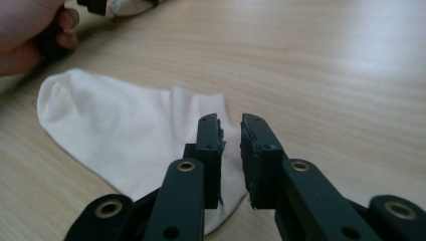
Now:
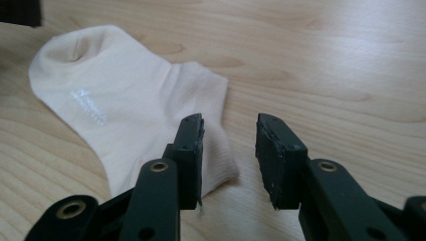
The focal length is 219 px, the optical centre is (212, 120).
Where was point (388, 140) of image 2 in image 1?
out of view
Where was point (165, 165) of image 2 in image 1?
on the gripper
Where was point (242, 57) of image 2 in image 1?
out of view
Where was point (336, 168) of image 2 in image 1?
on the gripper
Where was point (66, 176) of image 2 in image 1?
[214, 54]
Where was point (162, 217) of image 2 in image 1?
on the gripper
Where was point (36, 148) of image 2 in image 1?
[184, 46]
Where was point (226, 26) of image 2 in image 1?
out of view
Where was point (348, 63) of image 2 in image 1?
out of view
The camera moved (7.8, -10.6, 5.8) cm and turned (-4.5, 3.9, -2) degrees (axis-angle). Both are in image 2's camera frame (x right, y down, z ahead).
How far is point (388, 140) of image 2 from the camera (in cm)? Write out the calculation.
Match in image 1: out of view, so can't triangulate
Depth ≈ 11.6 cm
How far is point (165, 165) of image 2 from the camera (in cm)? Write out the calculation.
Match in image 1: it moves with the camera, so can't triangulate
Depth ≈ 6.9 cm
